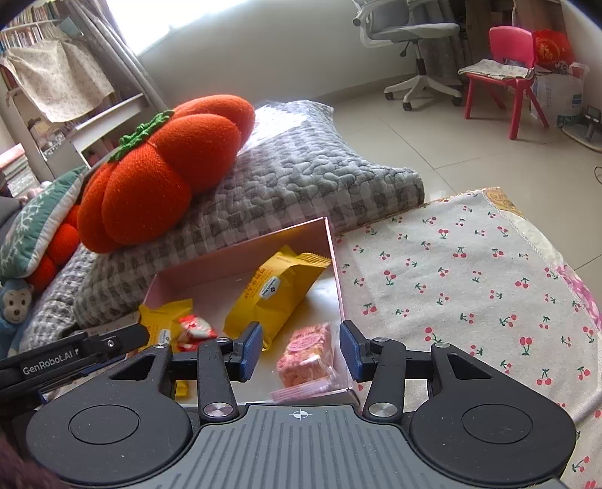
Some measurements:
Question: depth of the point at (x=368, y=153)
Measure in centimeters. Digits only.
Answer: 116.3

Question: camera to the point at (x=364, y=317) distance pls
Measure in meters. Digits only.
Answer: 0.258

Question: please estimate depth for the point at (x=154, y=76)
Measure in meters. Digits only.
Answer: 1.522

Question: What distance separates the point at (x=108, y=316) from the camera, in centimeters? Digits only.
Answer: 39.5

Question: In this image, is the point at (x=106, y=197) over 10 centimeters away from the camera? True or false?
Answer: True

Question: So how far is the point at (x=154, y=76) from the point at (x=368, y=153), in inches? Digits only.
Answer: 65.8

